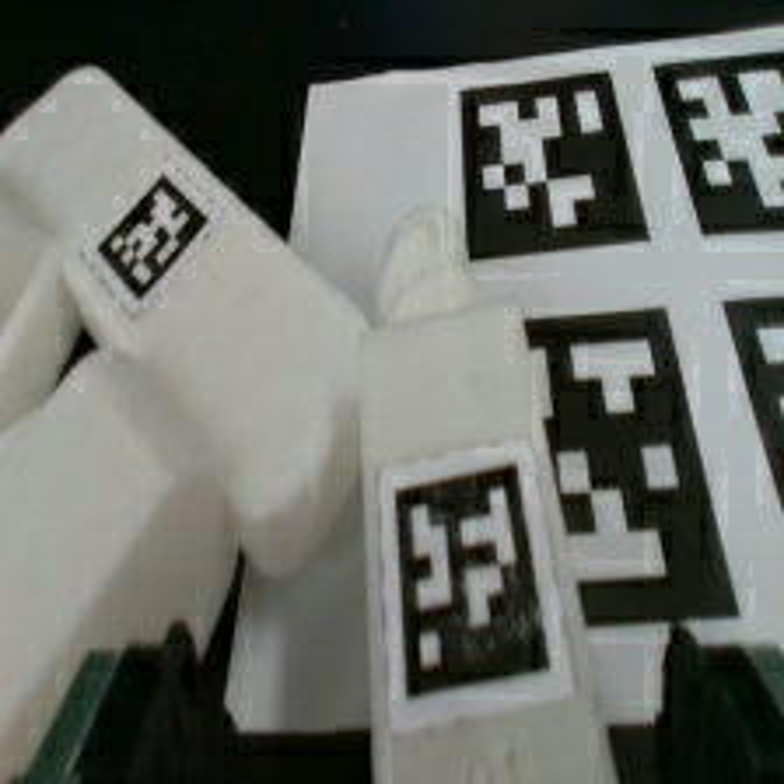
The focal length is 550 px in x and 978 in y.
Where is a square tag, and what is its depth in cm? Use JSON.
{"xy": [544, 166], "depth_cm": 16.6}
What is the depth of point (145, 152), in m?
0.149
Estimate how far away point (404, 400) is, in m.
0.096
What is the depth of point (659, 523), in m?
0.116
